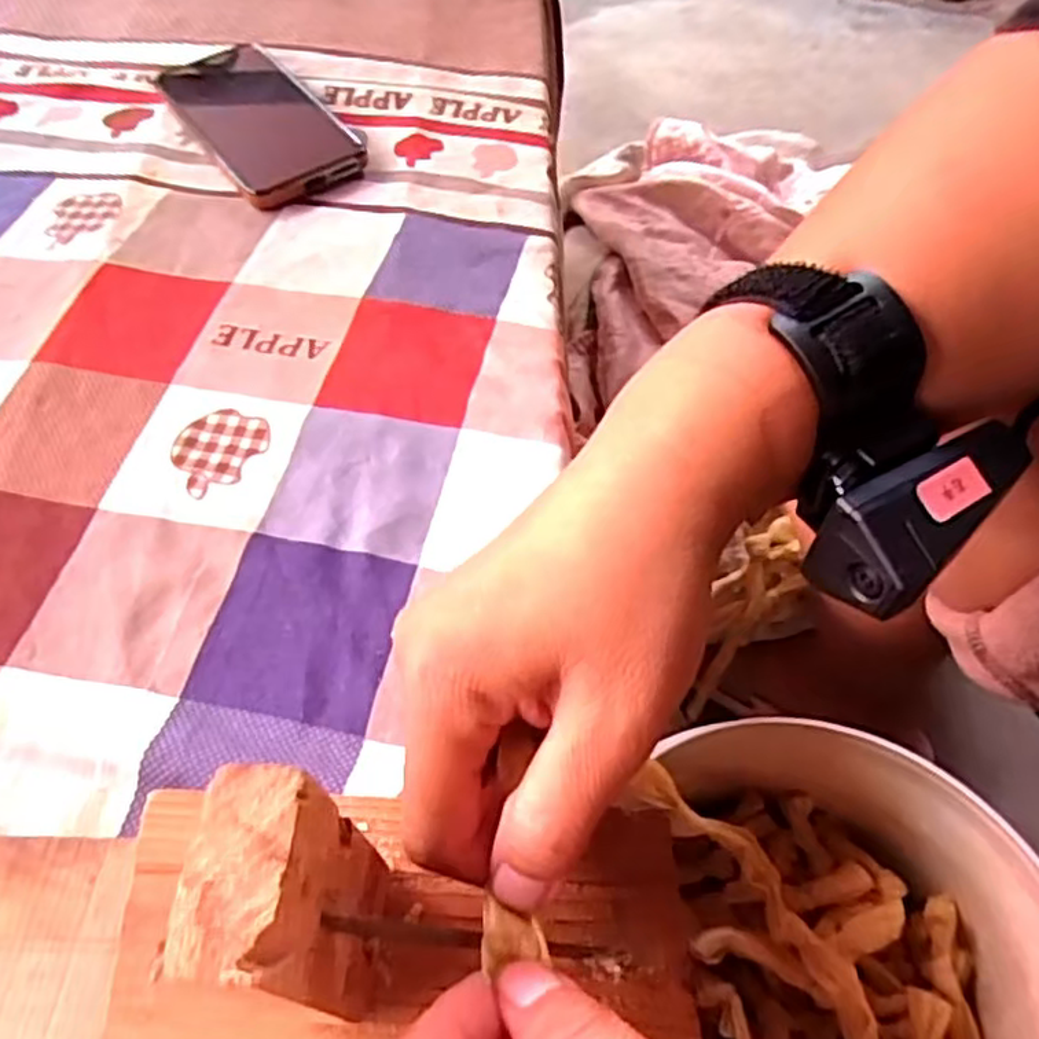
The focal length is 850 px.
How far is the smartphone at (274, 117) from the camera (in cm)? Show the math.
Edge pixels: (155, 77), (367, 162)
Physical size parallel to the image plane ≈ 14.5 cm
Size in pixels = sqrt((367 - 155)^2 + (162 - 77)^2) = 228 px
Depth = focal length * physical size / size in pixels = 850 * 14.5 / 228 = 54.1 cm
